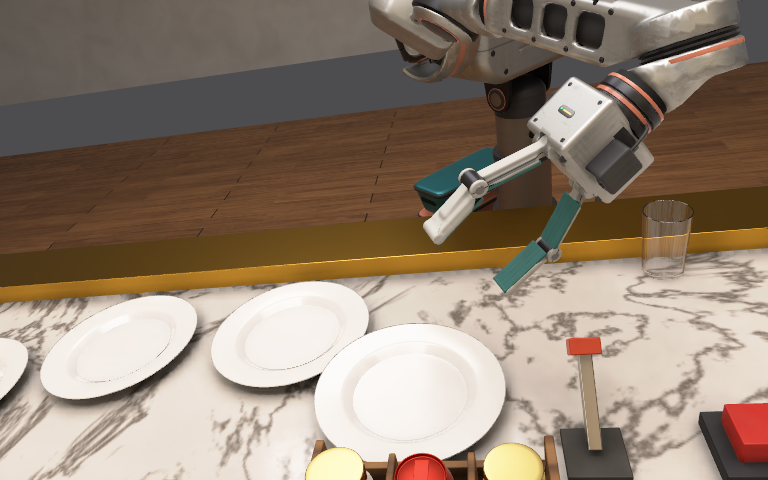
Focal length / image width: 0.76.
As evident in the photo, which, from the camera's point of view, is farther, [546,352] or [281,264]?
[281,264]

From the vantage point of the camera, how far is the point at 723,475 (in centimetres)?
62.9

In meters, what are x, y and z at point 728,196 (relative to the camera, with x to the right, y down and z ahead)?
(0.608, -0.077, 1.041)

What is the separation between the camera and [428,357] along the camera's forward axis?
34.02 inches

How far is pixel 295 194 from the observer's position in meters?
3.697

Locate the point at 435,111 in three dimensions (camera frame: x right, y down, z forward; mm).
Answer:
(401, -1000, 4589)

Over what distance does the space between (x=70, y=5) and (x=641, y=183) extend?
654.7 cm

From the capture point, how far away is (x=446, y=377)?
825 millimetres

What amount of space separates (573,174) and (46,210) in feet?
14.592

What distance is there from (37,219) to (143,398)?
3.754 m

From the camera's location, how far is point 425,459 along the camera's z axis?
0.571 m

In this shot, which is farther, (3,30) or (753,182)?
(3,30)

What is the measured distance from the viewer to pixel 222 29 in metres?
6.656

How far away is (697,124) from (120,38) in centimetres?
615.7

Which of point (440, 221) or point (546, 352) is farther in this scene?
point (546, 352)

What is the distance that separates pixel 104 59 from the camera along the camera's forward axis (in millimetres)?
7002

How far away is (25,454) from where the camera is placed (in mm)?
841

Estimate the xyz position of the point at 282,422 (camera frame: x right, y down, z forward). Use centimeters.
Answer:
(-14.0, 25.1, 81.2)

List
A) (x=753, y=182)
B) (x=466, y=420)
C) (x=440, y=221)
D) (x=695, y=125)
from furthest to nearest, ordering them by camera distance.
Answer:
1. (x=695, y=125)
2. (x=753, y=182)
3. (x=466, y=420)
4. (x=440, y=221)

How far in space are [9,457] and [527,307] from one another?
31.25 inches

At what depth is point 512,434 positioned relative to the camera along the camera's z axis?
0.731 metres

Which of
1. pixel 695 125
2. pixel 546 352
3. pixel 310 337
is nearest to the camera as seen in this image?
pixel 546 352

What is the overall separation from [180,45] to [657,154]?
5503 mm
